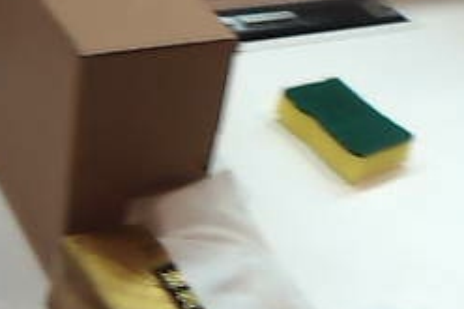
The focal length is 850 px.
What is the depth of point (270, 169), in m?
0.675
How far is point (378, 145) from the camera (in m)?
0.693
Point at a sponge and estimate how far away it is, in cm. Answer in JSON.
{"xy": [356, 139], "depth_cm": 69.2}
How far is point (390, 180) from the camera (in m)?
0.708
